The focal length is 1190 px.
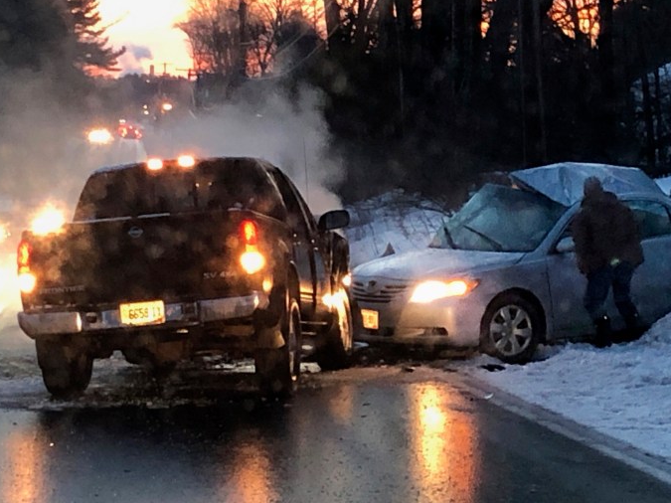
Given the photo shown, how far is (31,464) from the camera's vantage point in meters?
7.30

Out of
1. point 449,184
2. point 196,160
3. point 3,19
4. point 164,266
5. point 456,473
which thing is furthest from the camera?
point 3,19

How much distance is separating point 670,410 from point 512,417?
1.09 meters

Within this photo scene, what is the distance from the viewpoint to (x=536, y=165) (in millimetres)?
19854

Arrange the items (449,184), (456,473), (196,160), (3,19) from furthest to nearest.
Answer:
(3,19)
(449,184)
(196,160)
(456,473)

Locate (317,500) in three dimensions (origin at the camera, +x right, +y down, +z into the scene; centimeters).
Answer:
(-9, 131, 630)

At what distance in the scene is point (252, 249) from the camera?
8817 millimetres

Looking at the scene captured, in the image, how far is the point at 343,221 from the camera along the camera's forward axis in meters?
11.4

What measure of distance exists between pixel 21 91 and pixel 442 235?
142ft

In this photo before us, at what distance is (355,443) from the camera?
7668mm

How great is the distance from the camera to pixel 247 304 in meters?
8.75

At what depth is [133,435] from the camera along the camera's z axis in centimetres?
810

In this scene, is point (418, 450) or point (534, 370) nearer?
point (418, 450)

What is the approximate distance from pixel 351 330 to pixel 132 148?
51.0m

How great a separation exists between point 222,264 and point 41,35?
4357cm

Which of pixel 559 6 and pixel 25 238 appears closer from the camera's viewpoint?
pixel 25 238

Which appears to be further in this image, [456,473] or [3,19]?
[3,19]

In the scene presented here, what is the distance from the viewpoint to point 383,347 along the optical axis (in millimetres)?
12512

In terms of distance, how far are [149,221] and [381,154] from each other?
83.1ft

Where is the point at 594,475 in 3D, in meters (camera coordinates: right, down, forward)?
(1.48, 1.28, 6.80)

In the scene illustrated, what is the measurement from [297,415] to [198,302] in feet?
3.61

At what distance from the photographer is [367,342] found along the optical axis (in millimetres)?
11768

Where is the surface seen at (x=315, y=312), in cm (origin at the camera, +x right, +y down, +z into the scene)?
(-18, 56, 1095)
